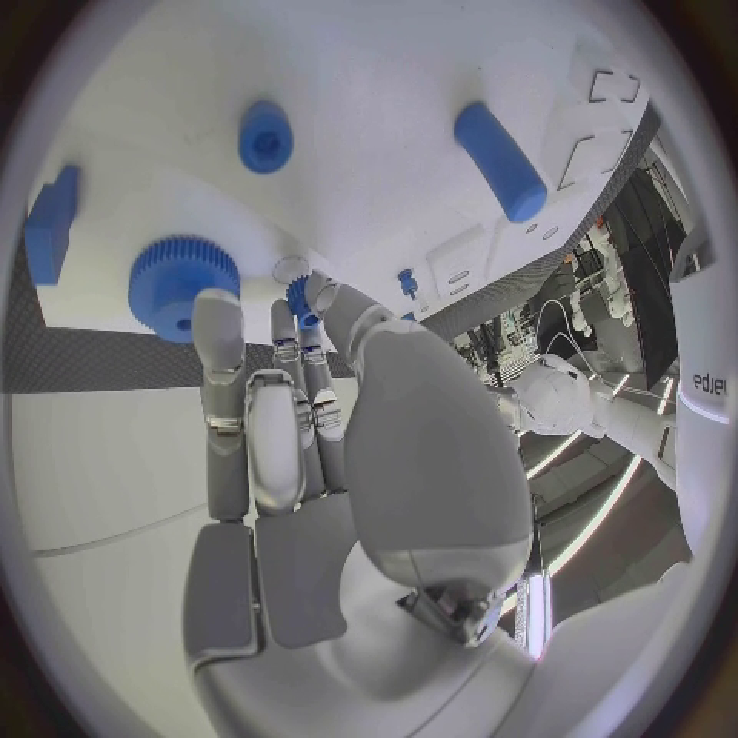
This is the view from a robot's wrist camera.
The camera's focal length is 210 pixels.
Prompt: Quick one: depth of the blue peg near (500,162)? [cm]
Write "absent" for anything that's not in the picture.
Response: 4.8

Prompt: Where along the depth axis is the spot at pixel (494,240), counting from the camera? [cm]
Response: 16.2

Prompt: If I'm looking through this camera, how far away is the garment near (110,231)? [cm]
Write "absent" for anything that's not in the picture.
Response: absent

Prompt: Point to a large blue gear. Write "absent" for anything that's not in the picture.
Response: (182,285)

